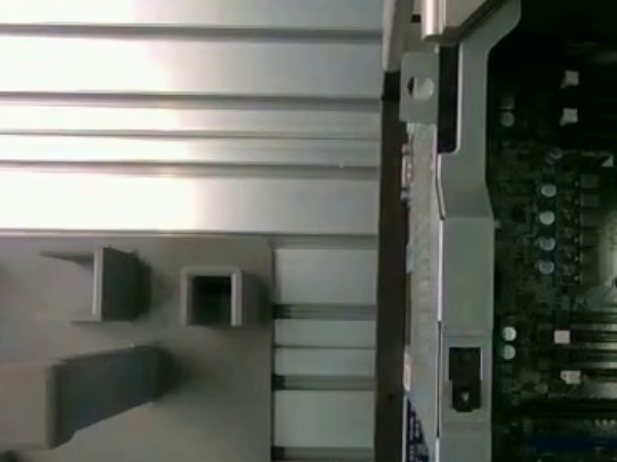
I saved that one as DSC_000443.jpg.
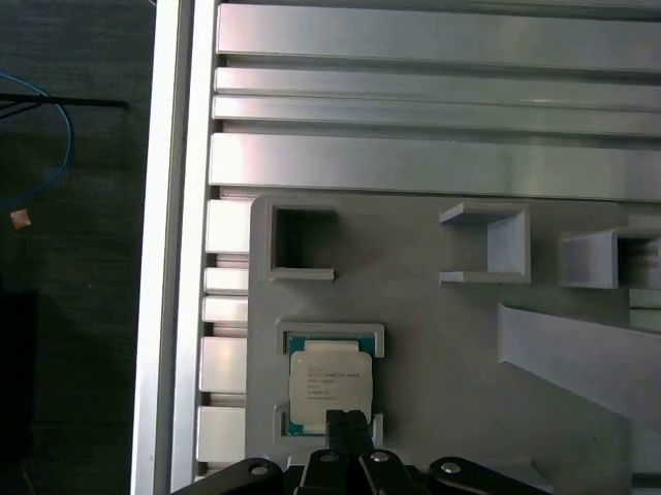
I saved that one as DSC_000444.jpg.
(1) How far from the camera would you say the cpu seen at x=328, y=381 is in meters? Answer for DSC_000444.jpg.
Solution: Approximately 0.213 m.
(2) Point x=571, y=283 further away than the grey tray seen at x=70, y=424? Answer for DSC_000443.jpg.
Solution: Yes.
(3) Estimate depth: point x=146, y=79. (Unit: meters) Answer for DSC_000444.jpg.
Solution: Roughly 1.094 m from the viewpoint.
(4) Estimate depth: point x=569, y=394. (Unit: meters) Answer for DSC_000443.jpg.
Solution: 0.332 m.
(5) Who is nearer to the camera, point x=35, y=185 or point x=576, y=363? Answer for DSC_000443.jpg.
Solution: Point x=576, y=363 is closest.
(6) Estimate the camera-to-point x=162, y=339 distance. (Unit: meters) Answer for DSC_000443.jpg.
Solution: About 0.369 m.
